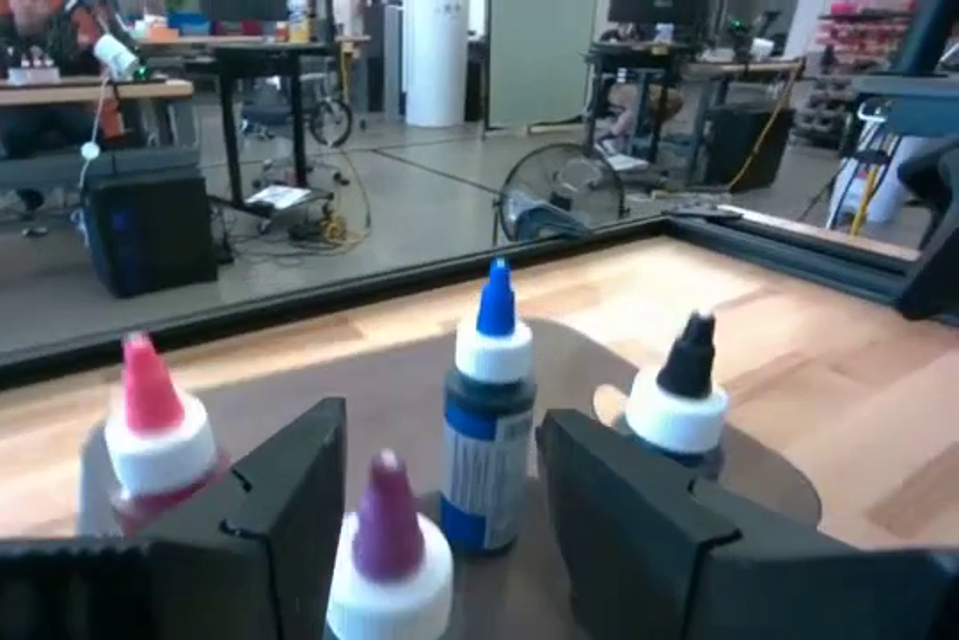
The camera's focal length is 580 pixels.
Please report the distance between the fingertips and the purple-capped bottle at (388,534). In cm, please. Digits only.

5.3

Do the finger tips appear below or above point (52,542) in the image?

above

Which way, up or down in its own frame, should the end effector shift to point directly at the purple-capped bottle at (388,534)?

down

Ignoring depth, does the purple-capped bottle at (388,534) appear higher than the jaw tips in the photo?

no

